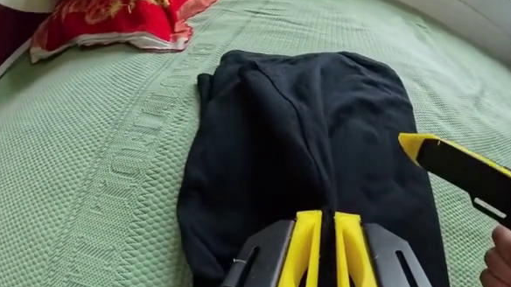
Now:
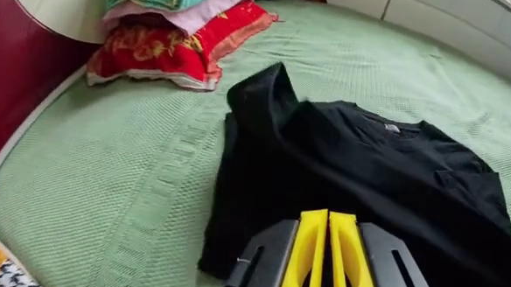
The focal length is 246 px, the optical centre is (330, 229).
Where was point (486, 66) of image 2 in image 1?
[468, 40]
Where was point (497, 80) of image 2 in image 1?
[481, 54]
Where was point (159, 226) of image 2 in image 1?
[120, 243]
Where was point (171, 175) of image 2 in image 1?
[130, 163]
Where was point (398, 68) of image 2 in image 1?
[391, 35]
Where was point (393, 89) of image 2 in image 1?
[393, 56]
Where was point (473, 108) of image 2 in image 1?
[470, 80]
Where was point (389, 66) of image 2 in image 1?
[382, 31]
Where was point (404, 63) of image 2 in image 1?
[396, 30]
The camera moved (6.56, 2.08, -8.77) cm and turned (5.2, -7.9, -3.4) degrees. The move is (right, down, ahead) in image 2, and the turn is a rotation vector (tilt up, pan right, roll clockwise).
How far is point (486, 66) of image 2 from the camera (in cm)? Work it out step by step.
Match in image 1: (468, 40)
Lens distortion: too large to triangulate
Estimated depth ≈ 101.5 cm
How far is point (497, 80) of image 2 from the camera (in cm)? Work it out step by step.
Match in image 1: (481, 54)
Lens distortion: too large to triangulate
Estimated depth ≈ 92.1 cm
